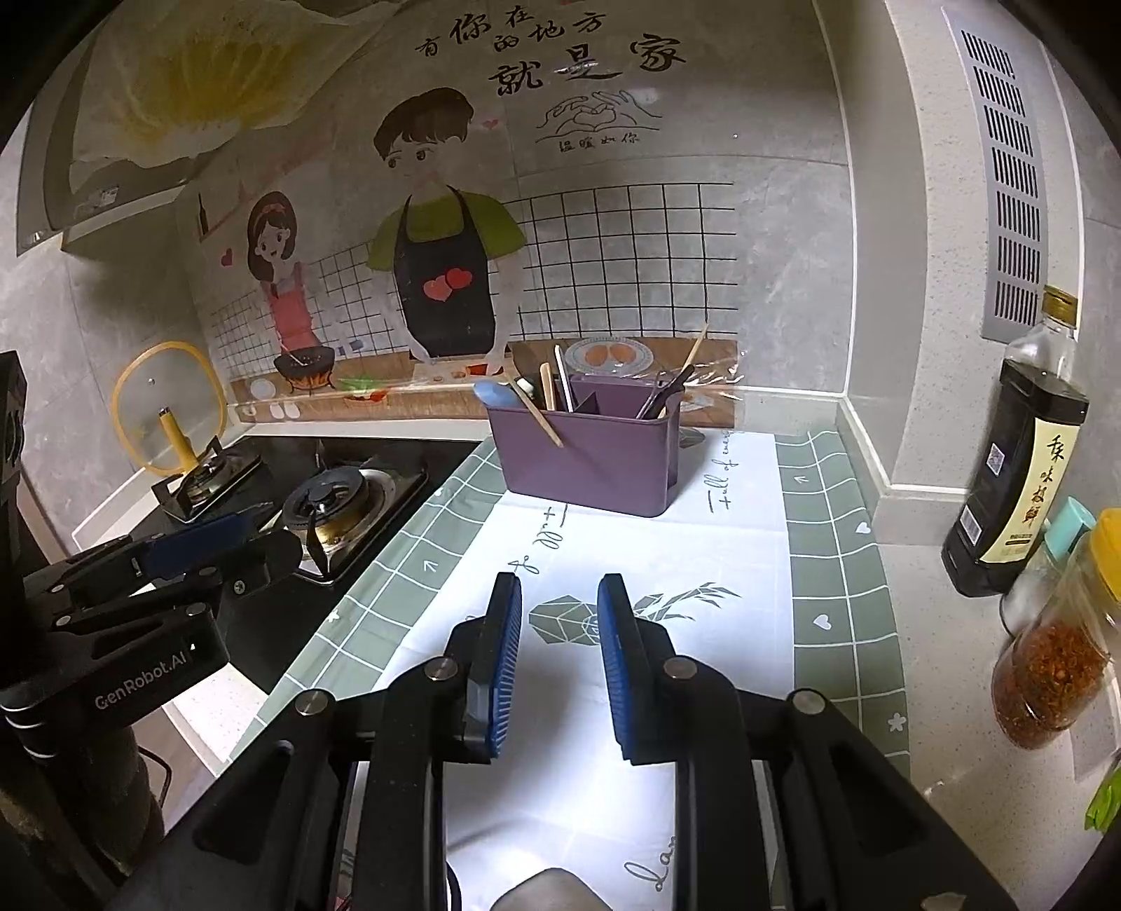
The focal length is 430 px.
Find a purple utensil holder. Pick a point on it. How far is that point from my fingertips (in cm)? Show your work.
Where the fingertips would meet: at (562, 594), depth ≈ 12.9 cm
Purple utensil holder: at (616, 463), depth ≈ 39.1 cm
Forward = object depth − fingertip depth = 39.1 − 12.9 = 26.2 cm
Right of the fingertips ≈ 5.2 cm
Down from the fingertips ≈ -4.8 cm
Distance = √(forward² + right² + down²) = √(26.2² + 5.2² + (-4.8)²) = 27.1 cm
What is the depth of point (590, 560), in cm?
37.7
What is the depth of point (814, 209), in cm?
34.8
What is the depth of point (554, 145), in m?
0.401
